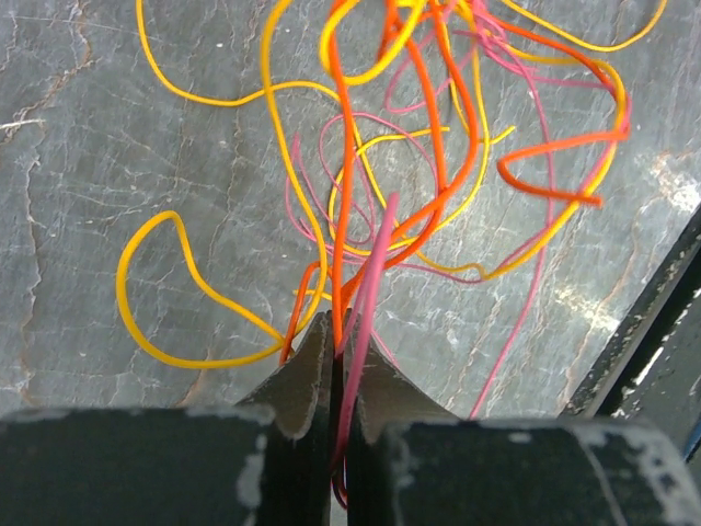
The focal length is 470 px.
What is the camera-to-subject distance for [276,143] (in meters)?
0.21

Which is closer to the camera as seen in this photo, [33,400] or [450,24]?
[33,400]

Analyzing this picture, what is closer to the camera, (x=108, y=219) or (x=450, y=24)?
(x=108, y=219)

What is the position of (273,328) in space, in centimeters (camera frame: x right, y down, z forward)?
(-3.6, 3.0, 21.8)

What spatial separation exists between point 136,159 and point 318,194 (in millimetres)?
78

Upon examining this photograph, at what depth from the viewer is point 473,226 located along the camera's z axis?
23.6 cm

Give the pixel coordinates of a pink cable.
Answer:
[364, 311]

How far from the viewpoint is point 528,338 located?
0.25 meters

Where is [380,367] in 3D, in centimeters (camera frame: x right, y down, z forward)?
(0.6, 2.2, 9.9)

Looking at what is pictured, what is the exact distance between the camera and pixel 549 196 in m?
0.24

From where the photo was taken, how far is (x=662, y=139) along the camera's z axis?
0.842 feet

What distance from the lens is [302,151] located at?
209 millimetres

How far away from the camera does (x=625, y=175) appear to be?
0.25 metres

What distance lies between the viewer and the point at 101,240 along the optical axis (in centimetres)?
19.4

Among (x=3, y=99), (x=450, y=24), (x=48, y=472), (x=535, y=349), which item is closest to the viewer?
(x=48, y=472)

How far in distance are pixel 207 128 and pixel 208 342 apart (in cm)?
9.3

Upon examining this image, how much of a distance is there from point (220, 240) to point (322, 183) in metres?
0.05
